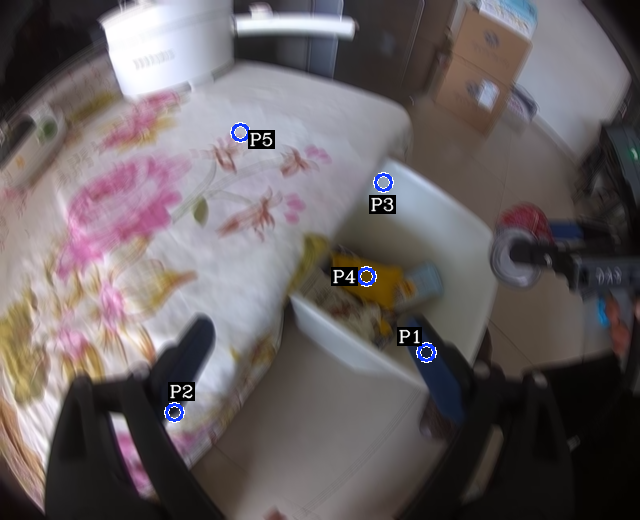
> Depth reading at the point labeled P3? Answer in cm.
32.3
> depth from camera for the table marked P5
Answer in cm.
23.0
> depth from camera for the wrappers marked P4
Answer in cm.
38.9
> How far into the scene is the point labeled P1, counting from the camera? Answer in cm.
8.3
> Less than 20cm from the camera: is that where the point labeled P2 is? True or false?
True
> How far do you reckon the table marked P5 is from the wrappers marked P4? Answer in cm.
28.2
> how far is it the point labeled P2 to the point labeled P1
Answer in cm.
9.7
